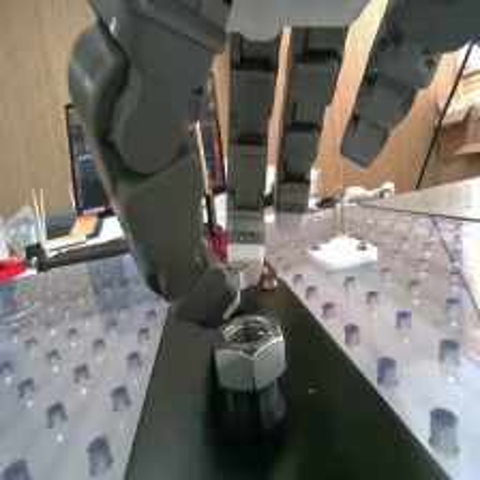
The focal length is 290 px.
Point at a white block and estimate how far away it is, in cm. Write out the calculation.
Location: (343, 251)
Edge pixels: (311, 260), (372, 245)
Apparent size = √((372 - 311)² + (260 - 245)²) = 63 px
Real size ≈ 4.2 cm
Distance from the camera = focal length × real size / apparent size = 290 × 4.2 / 63 = 19.3 cm
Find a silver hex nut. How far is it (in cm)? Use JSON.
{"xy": [249, 354], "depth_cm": 7.4}
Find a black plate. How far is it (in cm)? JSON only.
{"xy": [320, 418], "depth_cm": 7.7}
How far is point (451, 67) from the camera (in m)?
2.824
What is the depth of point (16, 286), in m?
0.347
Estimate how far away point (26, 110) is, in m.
2.438
